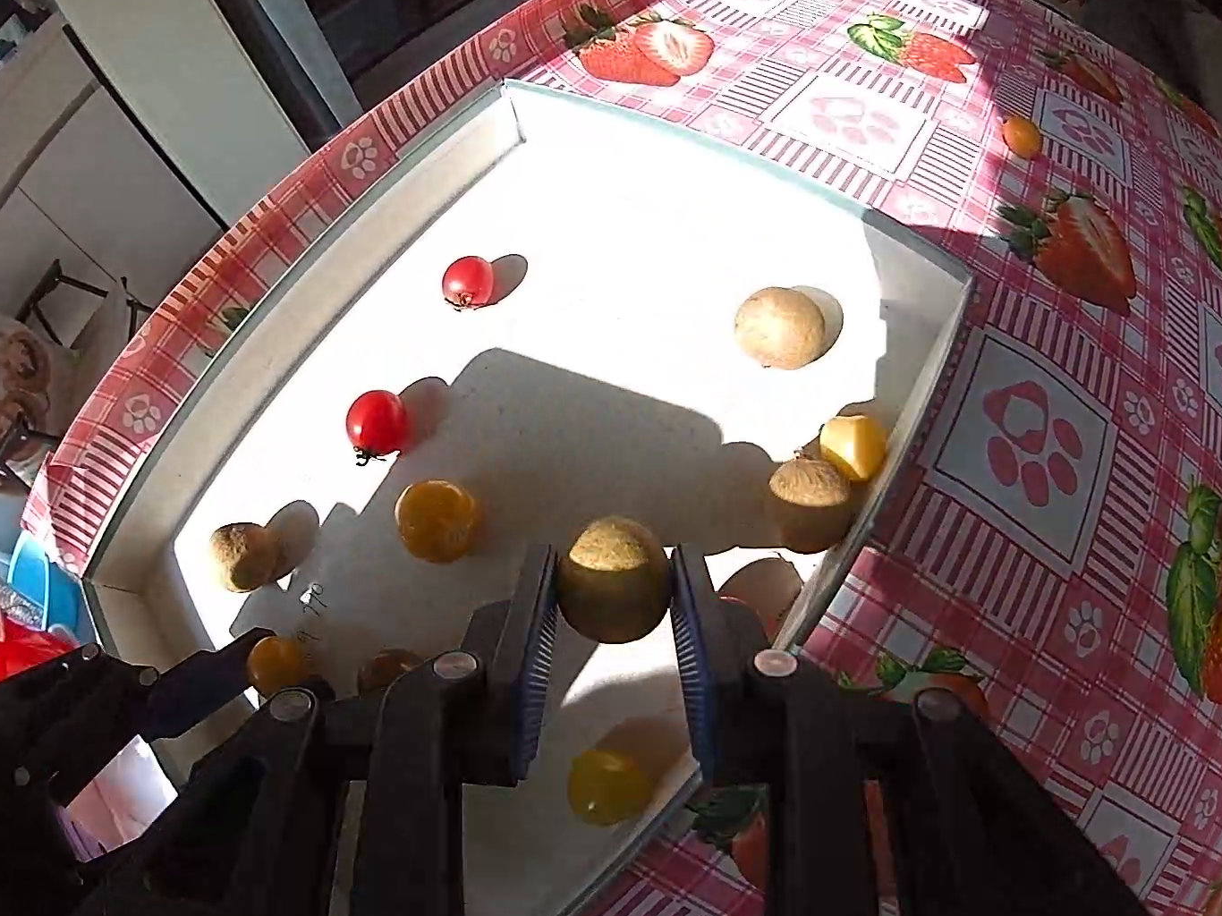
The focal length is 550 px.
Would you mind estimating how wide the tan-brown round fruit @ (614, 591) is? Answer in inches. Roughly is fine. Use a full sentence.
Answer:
The span of the tan-brown round fruit @ (614, 591) from edge to edge is 1in.
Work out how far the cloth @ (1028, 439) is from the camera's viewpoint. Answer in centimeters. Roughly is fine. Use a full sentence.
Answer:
The cloth @ (1028, 439) lies at roughly 15cm from the camera.
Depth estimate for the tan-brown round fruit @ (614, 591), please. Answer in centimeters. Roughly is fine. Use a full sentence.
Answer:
The tan-brown round fruit @ (614, 591) has a depth from the camera of 10cm.
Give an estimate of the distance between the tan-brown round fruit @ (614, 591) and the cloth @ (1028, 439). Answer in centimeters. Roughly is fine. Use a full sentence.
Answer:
The estimated distance from the cloth @ (1028, 439) to the tan-brown round fruit @ (614, 591) is 15cm.
